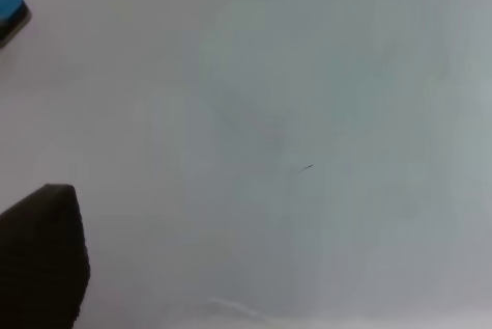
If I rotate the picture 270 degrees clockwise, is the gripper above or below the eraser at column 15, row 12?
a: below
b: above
b: above
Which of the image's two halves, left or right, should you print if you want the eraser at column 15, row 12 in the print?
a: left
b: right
a: left
